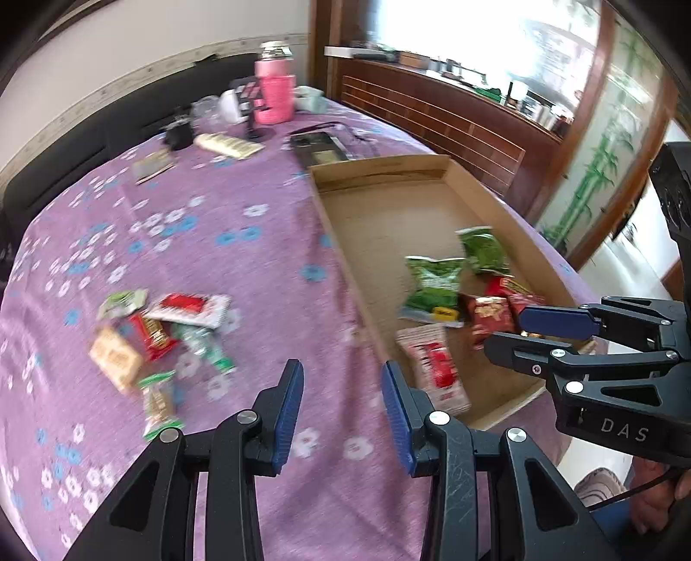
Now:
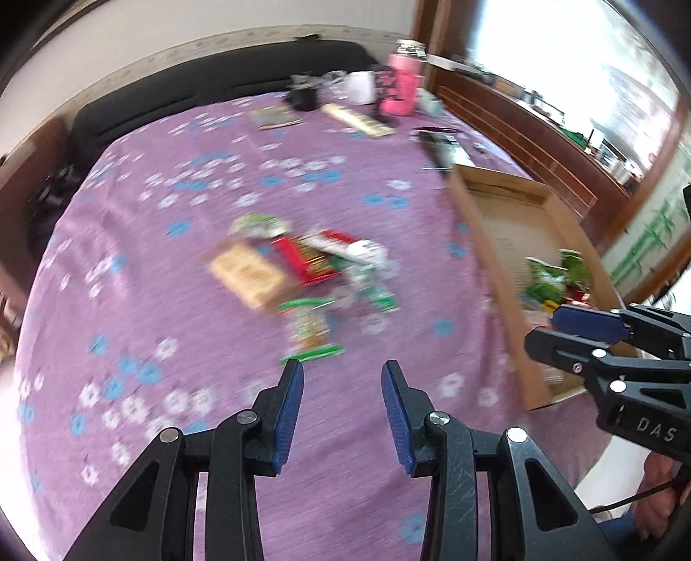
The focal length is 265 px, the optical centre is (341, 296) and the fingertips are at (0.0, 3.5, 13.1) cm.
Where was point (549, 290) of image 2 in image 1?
[434, 295]
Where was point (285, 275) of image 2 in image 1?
[138, 354]
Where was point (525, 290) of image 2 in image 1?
[405, 301]
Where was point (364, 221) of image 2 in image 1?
[213, 267]
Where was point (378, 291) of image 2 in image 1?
[215, 351]
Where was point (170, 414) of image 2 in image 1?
[93, 487]
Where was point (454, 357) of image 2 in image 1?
[308, 408]
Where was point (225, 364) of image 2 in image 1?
[113, 443]
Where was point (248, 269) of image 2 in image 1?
[112, 353]
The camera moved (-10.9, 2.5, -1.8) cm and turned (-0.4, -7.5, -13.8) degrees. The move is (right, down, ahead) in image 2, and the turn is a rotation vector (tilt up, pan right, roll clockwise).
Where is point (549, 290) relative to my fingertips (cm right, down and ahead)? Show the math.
Same point in image 1: (434, 295)
Lens distortion: too large to triangulate
Depth ~ 20.4 cm
Right of the camera ~ 20.6 cm
Down from the camera ~ -0.7 cm
From the fingertips = (right, down, depth) - fingertips = (20.6, -0.7, 20.4) - (0.0, 3.5, 13.1) = (20.6, -4.2, 7.3) cm
If I closed now, would that point be between the fingertips? no
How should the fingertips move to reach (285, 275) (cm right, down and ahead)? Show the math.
Same point in image 1: (138, 354)
Lens distortion: too large to triangulate
Depth ~ 21.1 cm
Right of the camera = (x - centre x) * depth / focal length = (285 - 341) * 21.1 / 265 = -4.5 cm
Down from the camera = (y - centre y) * depth / focal length = (275 - 296) * 21.1 / 265 = -1.7 cm
From the fingertips = (right, down, depth) - fingertips = (-4.5, -1.7, 21.1) - (0.0, 3.5, 13.1) = (-4.5, -5.2, 8.0) cm
If I closed now, would that point be between the fingertips? no
